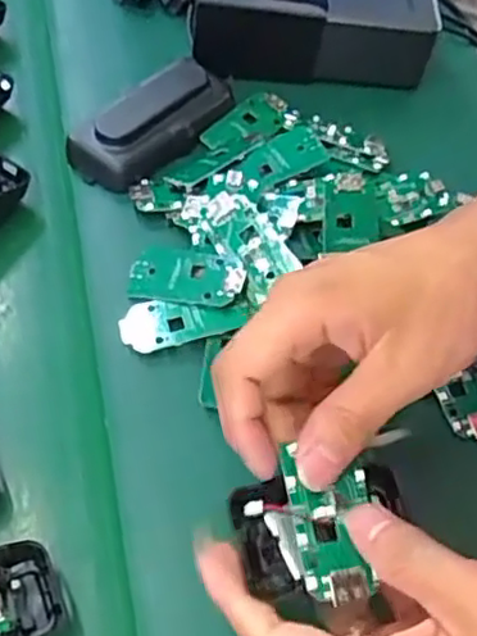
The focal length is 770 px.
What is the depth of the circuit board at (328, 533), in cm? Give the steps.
Edges: (295, 444), (324, 603)
Physical size ~ 6.2 cm
Apparent size = sqrt((324 - 295)**2 + (603 - 444)**2) = 162 px
Distance from the camera = focal length * physical size / apparent size = 770 * 6.2 / 162 = 29.5 cm
